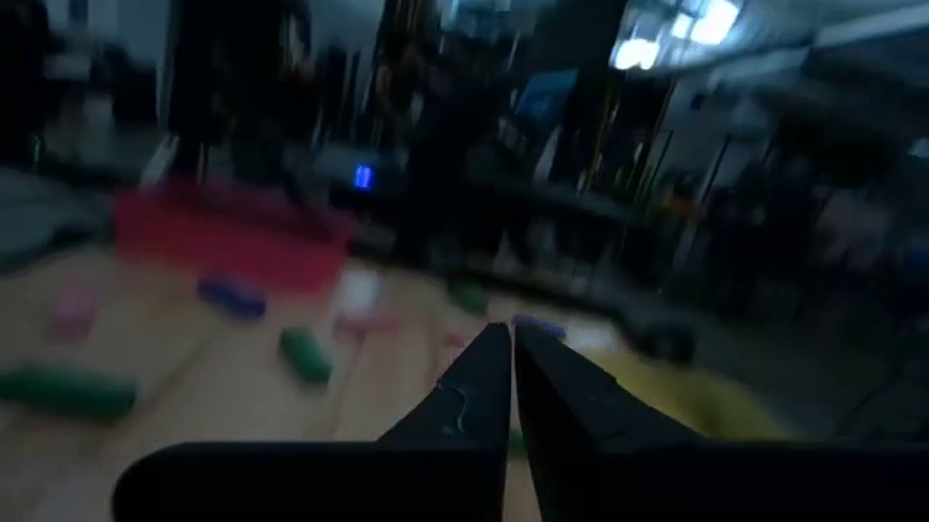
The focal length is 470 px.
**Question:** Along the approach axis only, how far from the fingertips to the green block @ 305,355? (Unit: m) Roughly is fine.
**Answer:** 0.27

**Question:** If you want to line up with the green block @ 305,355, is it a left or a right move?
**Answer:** left

